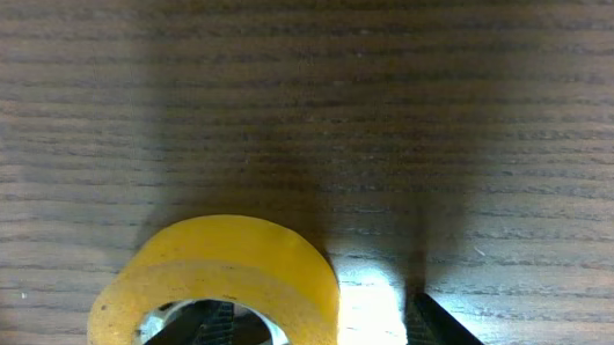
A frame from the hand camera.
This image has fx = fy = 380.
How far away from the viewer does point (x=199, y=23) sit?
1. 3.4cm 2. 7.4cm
2

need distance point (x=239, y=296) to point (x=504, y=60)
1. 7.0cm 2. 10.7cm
1

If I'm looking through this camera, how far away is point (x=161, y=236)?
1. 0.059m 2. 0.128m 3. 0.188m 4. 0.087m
4

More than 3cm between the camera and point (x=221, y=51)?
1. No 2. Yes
2

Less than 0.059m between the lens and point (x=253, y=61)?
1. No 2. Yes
1

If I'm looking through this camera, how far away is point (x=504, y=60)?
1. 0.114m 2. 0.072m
2

